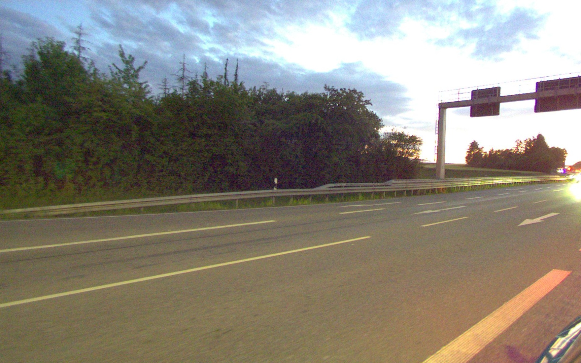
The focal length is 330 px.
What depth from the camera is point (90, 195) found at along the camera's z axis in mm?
15012

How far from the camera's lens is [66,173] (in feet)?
50.3

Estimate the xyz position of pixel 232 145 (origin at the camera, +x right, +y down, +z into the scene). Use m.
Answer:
(-3.33, -2.02, 19.35)

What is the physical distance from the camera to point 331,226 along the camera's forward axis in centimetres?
935

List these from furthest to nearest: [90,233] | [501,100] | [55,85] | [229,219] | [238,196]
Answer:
[501,100] → [55,85] → [238,196] → [229,219] → [90,233]

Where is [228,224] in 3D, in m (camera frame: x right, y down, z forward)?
(-1.76, 1.19, 9.64)

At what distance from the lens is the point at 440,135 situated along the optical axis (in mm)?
29362

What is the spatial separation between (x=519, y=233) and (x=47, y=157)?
17.9 m

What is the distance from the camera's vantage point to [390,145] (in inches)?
1125

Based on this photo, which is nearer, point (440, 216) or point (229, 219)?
point (229, 219)

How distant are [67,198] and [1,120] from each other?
13.9 ft

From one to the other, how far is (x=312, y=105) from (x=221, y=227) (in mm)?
16051

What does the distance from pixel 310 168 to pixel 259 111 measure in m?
5.82

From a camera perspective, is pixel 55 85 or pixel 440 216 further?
pixel 55 85

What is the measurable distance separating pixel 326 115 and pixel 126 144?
13.1 metres

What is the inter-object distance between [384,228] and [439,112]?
24.5m

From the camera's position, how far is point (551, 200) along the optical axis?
18.0 meters

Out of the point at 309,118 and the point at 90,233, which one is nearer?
the point at 90,233

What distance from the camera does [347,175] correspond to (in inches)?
983

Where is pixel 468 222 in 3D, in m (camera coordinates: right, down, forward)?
(5.38, 1.19, 10.03)

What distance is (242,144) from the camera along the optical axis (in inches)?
779

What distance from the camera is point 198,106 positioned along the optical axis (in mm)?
18853

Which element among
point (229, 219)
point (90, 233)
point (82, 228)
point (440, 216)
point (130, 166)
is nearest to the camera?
point (90, 233)
